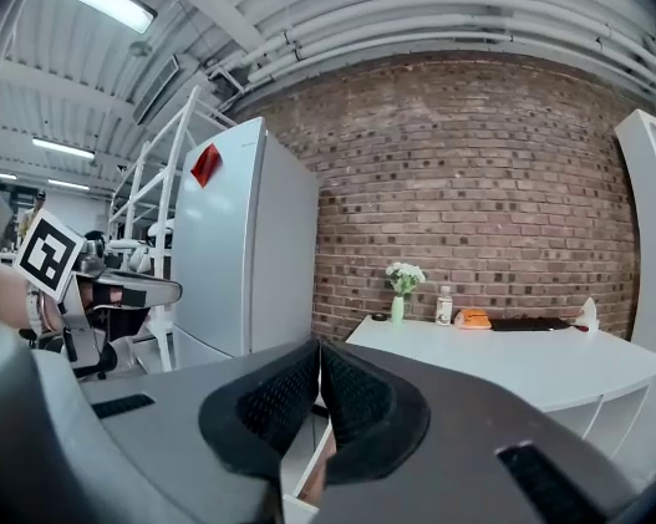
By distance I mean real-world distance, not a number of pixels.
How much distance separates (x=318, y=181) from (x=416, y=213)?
57.5cm

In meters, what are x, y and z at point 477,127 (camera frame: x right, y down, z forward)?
(0.832, -0.725, 0.736)

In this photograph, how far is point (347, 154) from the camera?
3.415 feet

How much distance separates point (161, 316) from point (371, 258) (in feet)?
3.675

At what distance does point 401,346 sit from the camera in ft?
1.997

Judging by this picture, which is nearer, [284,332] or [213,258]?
[213,258]

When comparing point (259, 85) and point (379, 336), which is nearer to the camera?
point (379, 336)

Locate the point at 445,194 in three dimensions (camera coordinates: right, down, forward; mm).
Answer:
(597, -335, 839)

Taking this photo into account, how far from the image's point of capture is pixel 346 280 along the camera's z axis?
1.049 meters

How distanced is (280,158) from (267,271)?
451 mm

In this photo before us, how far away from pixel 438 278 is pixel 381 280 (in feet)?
0.949

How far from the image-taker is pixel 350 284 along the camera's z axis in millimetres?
1040

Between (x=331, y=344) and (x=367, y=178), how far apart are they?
105.8 centimetres

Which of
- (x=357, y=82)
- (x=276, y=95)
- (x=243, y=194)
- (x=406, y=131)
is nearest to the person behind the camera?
(x=243, y=194)

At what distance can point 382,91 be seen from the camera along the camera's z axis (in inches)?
36.89

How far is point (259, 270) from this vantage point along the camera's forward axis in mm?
619

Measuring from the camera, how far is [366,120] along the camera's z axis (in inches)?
38.90

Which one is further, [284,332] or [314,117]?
[314,117]

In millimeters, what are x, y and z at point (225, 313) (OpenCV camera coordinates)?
(-334, 171, 566)

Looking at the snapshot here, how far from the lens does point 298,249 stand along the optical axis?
2.850ft

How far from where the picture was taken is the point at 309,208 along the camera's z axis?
37.52 inches

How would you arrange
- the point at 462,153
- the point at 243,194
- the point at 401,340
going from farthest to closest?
1. the point at 462,153
2. the point at 401,340
3. the point at 243,194

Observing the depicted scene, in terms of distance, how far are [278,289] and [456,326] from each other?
81.0cm
